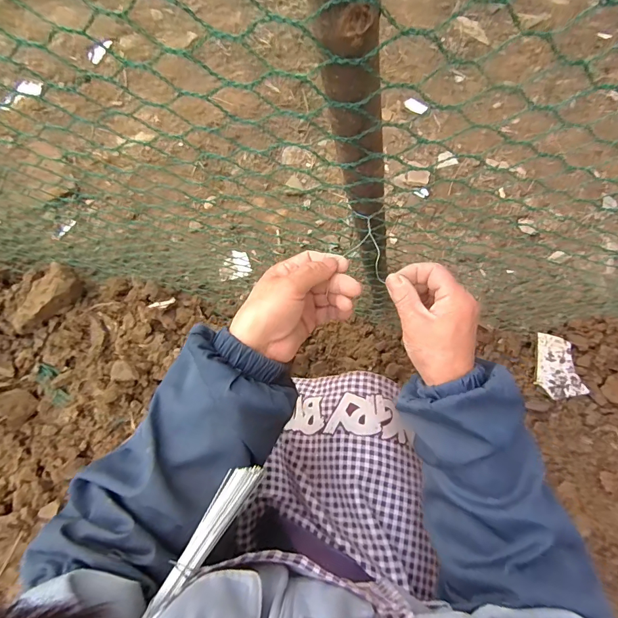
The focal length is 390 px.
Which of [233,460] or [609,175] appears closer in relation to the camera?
[233,460]

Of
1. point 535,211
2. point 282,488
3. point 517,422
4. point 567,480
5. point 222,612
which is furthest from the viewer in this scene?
point 535,211

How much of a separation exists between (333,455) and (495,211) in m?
0.644

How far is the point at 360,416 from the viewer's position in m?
0.434

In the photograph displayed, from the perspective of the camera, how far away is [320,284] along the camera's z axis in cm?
35.9

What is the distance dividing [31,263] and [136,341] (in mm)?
285

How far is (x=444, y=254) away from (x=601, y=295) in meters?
0.310

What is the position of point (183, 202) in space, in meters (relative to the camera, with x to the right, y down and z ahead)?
(-0.262, -0.225, 0.829)

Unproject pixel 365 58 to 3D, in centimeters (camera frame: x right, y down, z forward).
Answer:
(2.9, -12.8, 19.2)

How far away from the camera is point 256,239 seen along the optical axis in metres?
0.802

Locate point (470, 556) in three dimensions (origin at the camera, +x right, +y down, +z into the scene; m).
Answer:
(0.127, 0.193, 0.315)

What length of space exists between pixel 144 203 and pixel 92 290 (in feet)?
0.677

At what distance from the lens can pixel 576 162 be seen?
0.834m

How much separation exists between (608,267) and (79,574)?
0.938 metres

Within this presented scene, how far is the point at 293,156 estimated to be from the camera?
846mm

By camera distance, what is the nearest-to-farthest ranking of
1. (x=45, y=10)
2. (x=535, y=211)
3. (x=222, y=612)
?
(x=222, y=612) → (x=535, y=211) → (x=45, y=10)

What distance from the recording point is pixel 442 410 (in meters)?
0.301

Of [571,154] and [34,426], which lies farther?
[571,154]

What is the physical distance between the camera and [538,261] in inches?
30.68

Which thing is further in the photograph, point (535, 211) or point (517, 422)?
point (535, 211)

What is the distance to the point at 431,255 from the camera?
2.549 feet

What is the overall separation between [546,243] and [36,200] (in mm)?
1059

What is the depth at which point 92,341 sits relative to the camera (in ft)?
2.304
